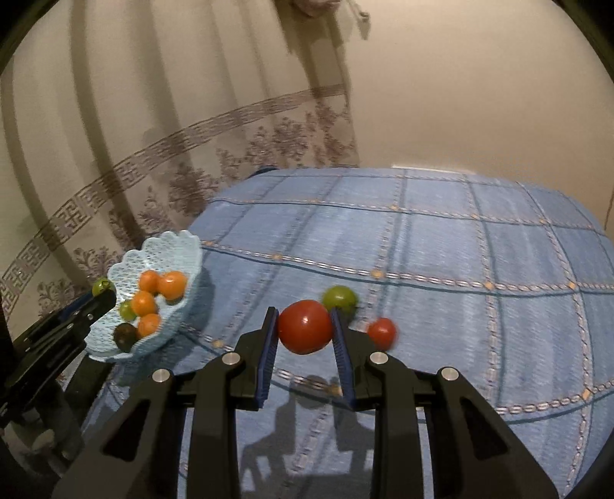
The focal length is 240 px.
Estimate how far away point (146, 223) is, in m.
0.350
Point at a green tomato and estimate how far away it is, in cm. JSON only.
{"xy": [126, 312], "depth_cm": 25.4}
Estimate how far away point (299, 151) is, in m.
0.702
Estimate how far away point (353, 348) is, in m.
0.083
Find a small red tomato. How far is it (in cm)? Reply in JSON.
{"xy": [306, 326], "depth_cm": 10.4}
